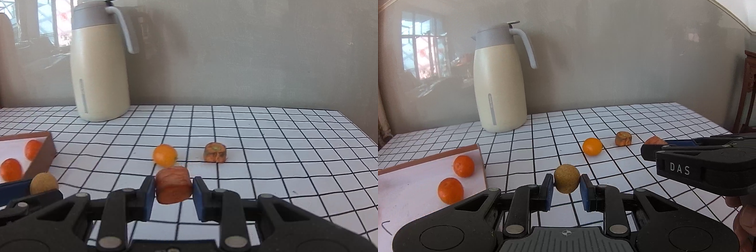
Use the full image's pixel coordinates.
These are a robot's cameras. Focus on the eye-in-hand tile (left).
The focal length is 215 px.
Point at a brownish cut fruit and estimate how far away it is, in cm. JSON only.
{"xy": [215, 152], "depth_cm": 30.9}
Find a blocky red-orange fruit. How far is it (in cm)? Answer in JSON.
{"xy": [172, 188], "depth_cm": 13.5}
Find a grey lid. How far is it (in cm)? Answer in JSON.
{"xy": [90, 16], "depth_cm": 37.5}
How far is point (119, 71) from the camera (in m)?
0.45
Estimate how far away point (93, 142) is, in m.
0.39
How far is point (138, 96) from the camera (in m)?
0.57
